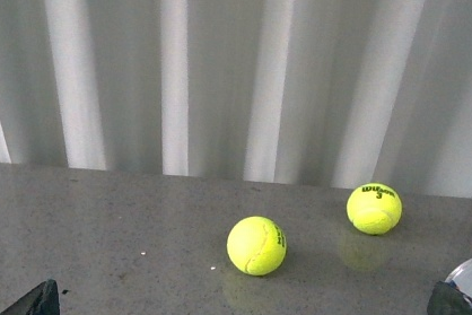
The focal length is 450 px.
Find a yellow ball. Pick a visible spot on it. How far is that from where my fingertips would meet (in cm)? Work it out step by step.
Where the fingertips would meet: pixel (237, 300), depth ≈ 10.2 cm
Yellow ball: pixel (373, 204), depth ≈ 56.9 cm
Forward = object depth - fingertip depth = 56.9 - 10.2 = 46.7 cm
Right of the fingertips ≈ 21.2 cm
Down from the fingertips ≈ -2.2 cm
Distance = sqrt(forward^2 + right^2 + down^2) = sqrt(46.7^2 + 21.2^2 + (-2.2)^2) = 51.3 cm
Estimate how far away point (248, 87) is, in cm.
64.3
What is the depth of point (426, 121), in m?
0.65
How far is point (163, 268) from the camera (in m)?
0.52
